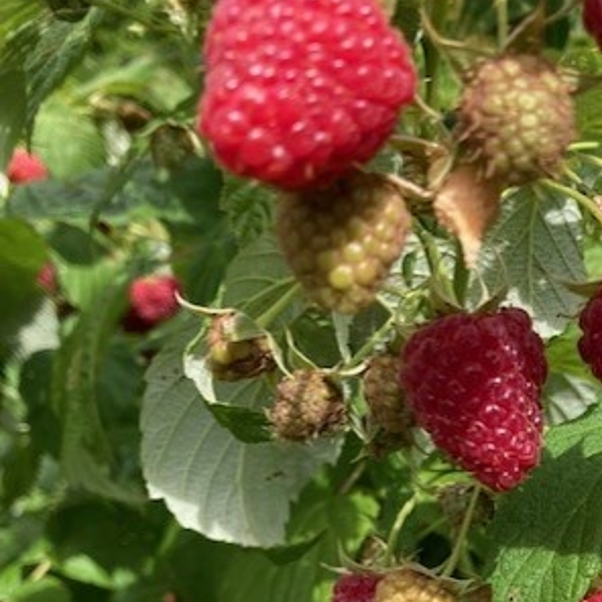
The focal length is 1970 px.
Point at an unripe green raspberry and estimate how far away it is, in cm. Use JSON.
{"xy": [344, 238], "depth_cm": 21.1}
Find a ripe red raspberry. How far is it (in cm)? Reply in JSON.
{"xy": [302, 74], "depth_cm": 19.9}
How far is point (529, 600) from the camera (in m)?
0.252
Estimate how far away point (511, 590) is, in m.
0.252
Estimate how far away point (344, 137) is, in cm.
20.2
